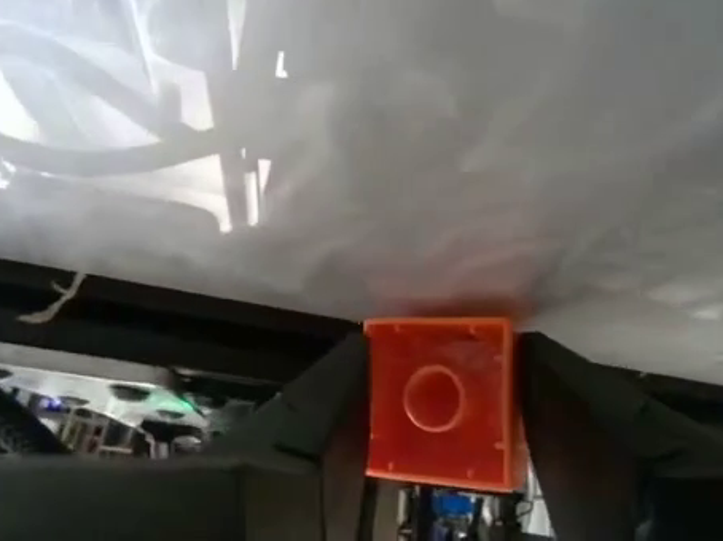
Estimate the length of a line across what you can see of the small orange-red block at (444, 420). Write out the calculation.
Physical size ≈ 3.0 cm
Endpoints: (442, 319), (446, 486)
Apparent size = √((446 − 442)² + (486 − 319)²) = 167 px
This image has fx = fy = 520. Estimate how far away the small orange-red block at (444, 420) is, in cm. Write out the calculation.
Depth = focal length × physical size ÷ apparent size = 520 × 3.0 ÷ 167 = 9.3 cm
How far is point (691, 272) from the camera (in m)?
0.087
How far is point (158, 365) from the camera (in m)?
0.116
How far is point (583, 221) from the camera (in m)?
0.076
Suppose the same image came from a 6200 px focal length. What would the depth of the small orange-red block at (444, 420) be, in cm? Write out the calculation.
Depth = focal length × physical size ÷ apparent size = 6200 × 3.0 ÷ 167 = 111.4 cm
